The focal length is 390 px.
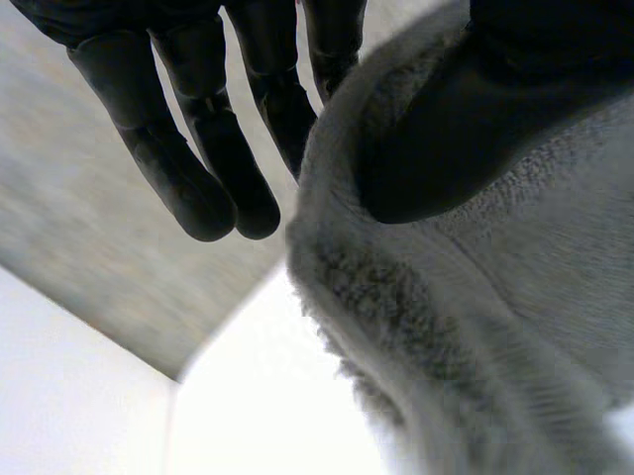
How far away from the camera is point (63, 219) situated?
1.894ft

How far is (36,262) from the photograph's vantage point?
22.79 inches

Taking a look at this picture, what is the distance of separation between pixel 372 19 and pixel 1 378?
2.325 ft

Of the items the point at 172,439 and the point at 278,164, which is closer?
the point at 172,439

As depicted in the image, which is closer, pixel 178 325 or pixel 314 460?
pixel 314 460

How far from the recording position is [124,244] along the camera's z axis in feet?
2.00

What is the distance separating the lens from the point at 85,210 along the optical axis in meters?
0.58

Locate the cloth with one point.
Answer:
(515, 297)

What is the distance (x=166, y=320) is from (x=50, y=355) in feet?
0.60

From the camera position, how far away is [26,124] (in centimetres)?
53.8

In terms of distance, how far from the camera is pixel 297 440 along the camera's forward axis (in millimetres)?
337

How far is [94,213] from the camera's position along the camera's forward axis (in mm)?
587

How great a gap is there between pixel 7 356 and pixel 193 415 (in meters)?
0.23

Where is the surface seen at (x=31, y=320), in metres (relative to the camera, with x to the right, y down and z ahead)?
(-0.384, 0.107, 0.516)

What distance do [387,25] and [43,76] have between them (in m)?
0.53

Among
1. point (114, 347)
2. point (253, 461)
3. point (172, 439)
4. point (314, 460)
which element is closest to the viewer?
point (314, 460)

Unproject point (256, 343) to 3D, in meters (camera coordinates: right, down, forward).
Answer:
(-0.084, 0.140, 0.526)

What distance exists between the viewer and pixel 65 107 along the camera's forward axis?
547 mm
